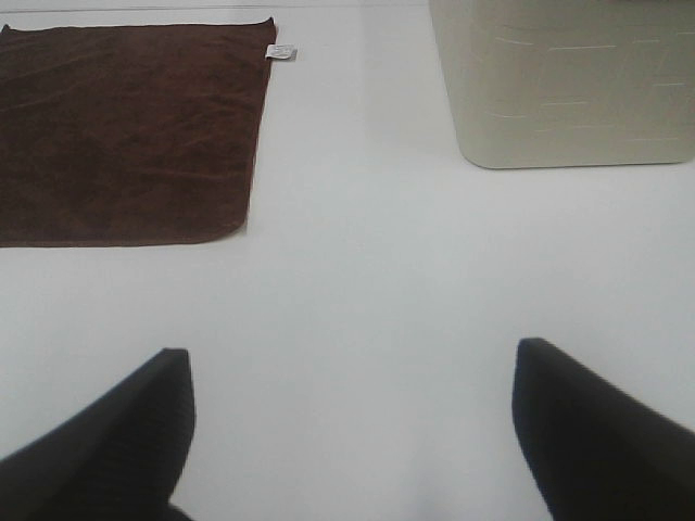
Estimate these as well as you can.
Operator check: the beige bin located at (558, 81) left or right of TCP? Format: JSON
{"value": "right"}
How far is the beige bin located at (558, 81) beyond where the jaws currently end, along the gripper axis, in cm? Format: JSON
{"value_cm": 32.2}
